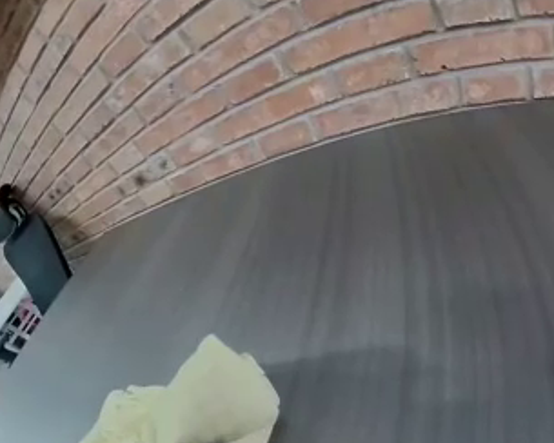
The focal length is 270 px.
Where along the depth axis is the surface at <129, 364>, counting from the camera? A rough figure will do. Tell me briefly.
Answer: 28 cm or so.
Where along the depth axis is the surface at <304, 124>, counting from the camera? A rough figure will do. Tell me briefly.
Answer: 52 cm or so.
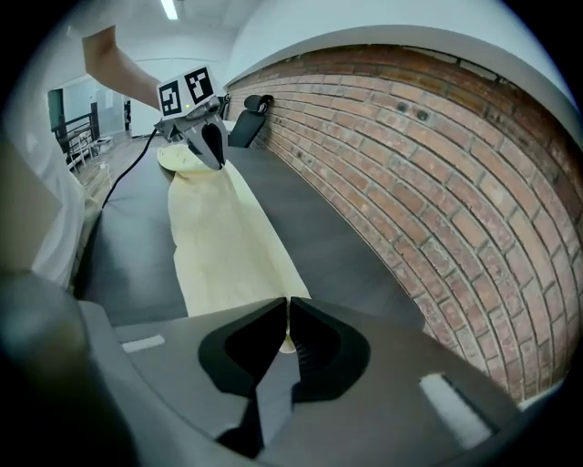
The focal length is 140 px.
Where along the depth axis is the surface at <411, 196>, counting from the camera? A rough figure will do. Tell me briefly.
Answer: 32 cm or so.
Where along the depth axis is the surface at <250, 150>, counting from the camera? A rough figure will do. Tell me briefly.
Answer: 79 cm or so.
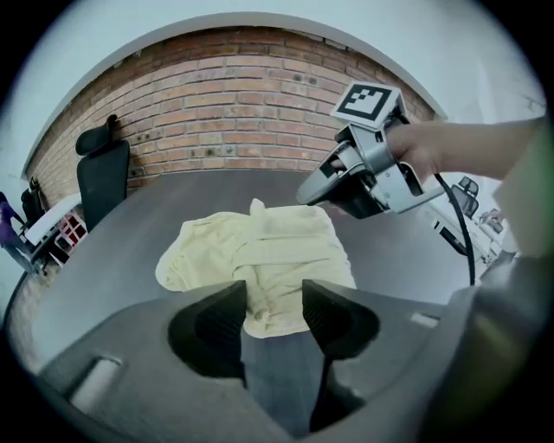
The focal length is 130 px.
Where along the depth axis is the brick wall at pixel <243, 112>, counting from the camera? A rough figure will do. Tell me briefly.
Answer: 47 cm or so.
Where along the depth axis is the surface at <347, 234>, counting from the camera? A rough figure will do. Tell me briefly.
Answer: 27 cm or so.
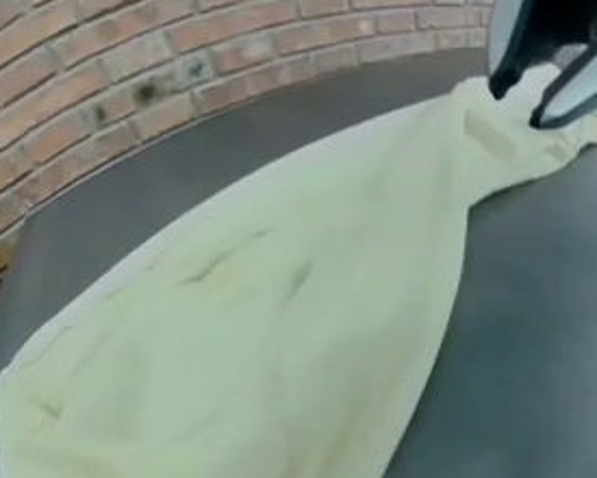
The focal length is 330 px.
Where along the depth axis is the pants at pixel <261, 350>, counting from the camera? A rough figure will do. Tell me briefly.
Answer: 17 cm or so.
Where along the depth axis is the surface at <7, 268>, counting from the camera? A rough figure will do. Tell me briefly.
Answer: 38 cm or so.
